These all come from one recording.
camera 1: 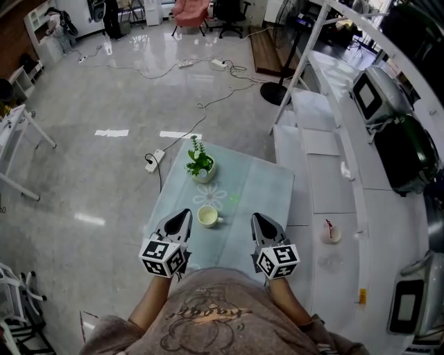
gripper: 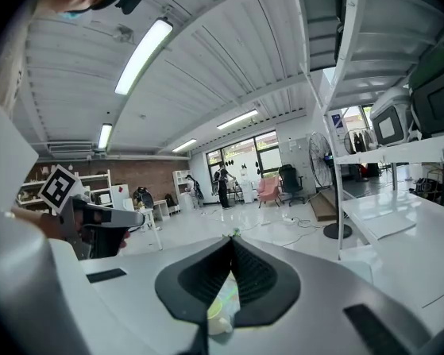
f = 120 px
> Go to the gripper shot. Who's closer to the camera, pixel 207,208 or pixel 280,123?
pixel 280,123
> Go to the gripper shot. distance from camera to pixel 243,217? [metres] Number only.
2.91
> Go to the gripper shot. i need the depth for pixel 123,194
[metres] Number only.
3.26
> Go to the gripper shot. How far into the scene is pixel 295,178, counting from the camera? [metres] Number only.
3.13
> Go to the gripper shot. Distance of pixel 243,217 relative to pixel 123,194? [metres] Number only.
3.73
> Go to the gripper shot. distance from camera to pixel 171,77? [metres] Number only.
1.64
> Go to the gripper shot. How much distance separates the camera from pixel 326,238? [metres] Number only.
1.16
